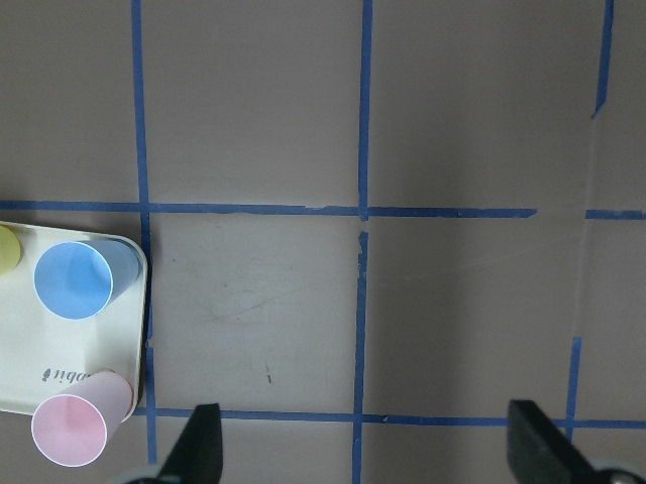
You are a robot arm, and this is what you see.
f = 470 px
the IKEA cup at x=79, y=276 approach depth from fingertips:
13.1 in.
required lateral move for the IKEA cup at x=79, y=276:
Left.
